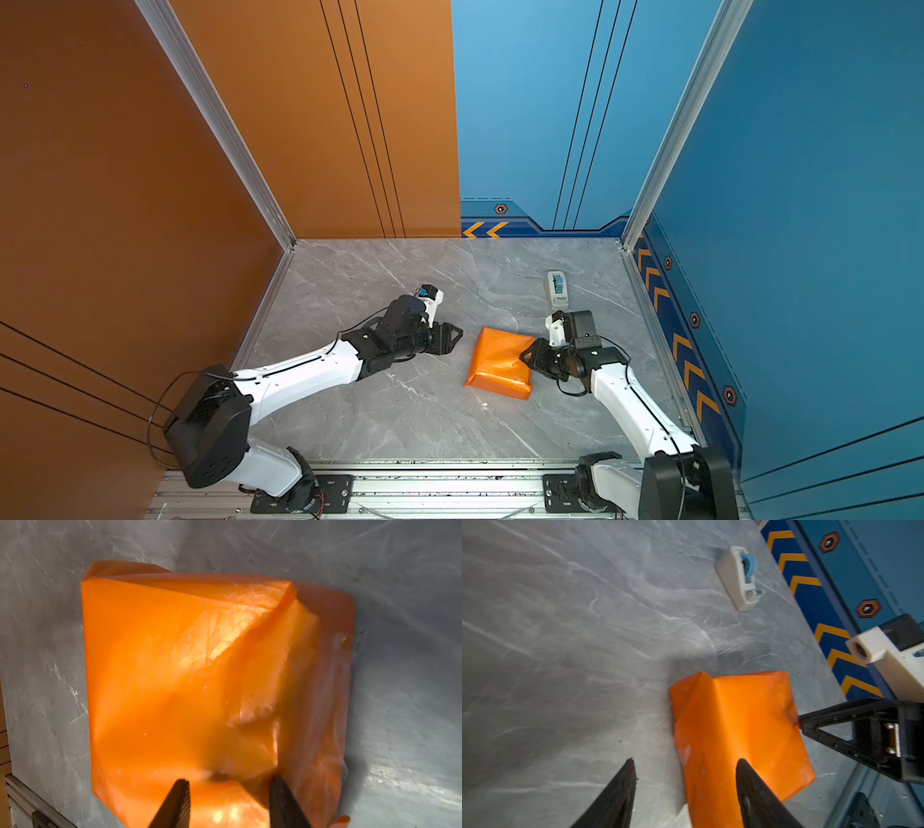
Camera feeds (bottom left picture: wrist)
which way in the cam pic up or down so the jaws face the paper seen at <184, 666>
=> Go up.
For alignment with the paper seen at <184, 666>, what lateral step should the arm take?
=> My estimate is 0.017 m left.
Compute the depth of the paper seen at <184, 666> in camera coordinates.
=> Roughly 0.113 m from the viewpoint.
